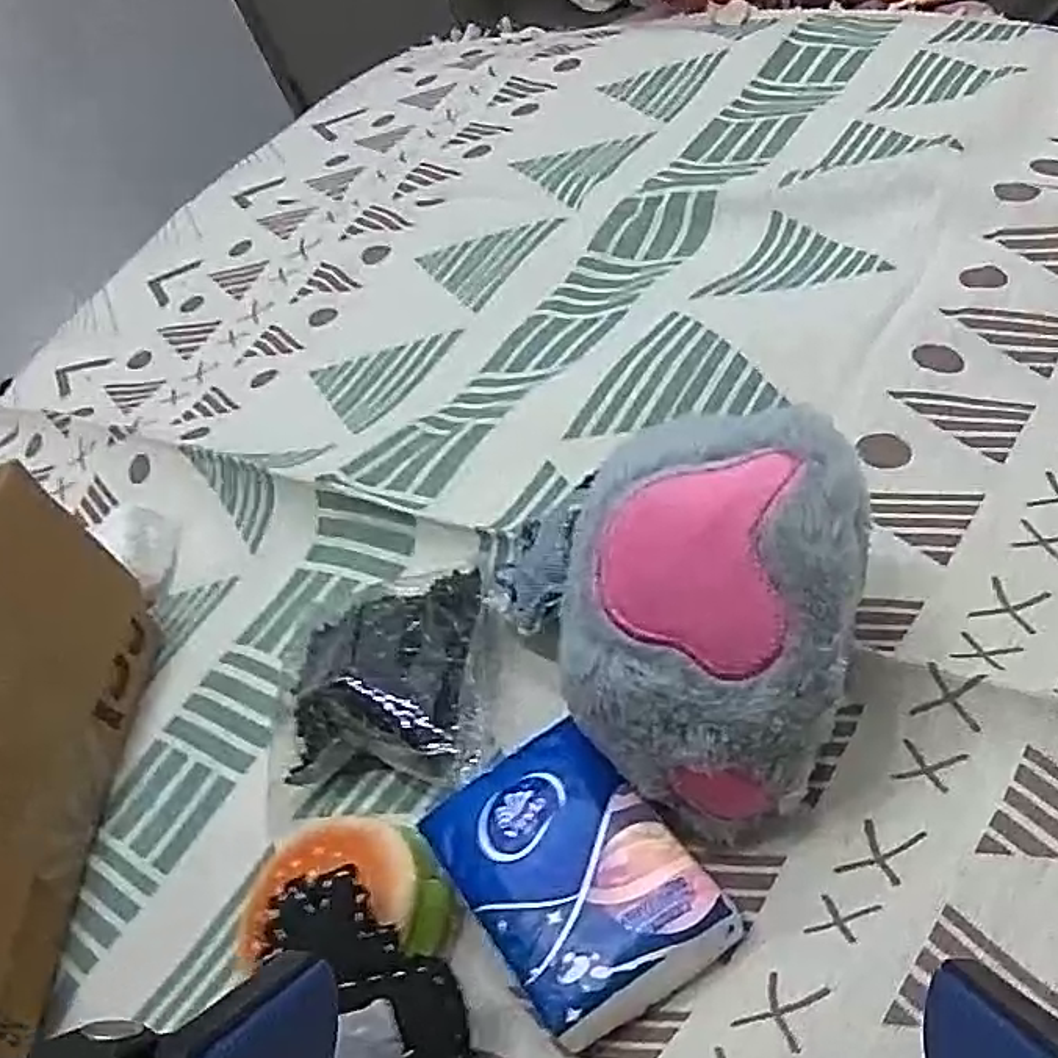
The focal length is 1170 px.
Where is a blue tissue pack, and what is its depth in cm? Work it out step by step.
Position in the image: (573, 875)
Edge pixels: (493, 941), (663, 821)
Apparent size = sqrt((663 - 493)^2 + (941 - 821)^2) = 208 px
Actual size ≈ 5.0 cm
Distance = focal length * actual size / apparent size = 1170 * 5.0 / 208 = 28.1 cm
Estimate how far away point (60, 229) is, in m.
1.442
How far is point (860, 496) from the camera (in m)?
0.255
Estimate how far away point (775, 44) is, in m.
0.566
